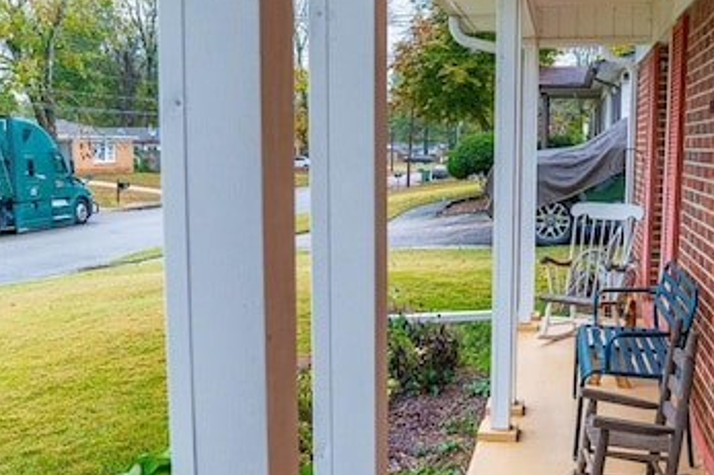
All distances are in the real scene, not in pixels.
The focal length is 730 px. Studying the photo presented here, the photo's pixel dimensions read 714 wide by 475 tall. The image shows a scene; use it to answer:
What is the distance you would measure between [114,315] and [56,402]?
843 mm

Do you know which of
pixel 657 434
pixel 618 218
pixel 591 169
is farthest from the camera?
pixel 591 169

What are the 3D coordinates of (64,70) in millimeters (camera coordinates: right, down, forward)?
(-358, -206, 940)

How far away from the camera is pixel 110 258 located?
3.61ft

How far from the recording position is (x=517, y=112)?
11.5 feet

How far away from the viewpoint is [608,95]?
14.0 m

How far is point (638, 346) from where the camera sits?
350 cm

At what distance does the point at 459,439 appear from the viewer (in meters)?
3.82

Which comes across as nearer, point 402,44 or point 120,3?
point 120,3

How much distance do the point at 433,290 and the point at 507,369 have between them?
155 inches

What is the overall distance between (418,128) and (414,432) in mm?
7651

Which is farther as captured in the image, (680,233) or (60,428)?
(680,233)

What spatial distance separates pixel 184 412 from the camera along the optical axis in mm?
653

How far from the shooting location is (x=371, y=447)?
101cm

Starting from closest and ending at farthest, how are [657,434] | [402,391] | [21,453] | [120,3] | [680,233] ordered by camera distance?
[120,3], [21,453], [657,434], [680,233], [402,391]

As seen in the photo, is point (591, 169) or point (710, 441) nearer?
point (710, 441)

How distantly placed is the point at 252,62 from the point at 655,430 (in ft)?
8.49

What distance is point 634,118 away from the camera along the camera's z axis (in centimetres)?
705

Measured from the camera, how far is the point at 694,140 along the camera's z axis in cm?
355

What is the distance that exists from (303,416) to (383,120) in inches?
66.7

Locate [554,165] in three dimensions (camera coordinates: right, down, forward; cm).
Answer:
(298, -108, 1072)

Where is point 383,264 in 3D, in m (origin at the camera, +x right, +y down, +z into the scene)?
(0.04, 0.04, 1.04)

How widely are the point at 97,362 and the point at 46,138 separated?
1236 mm
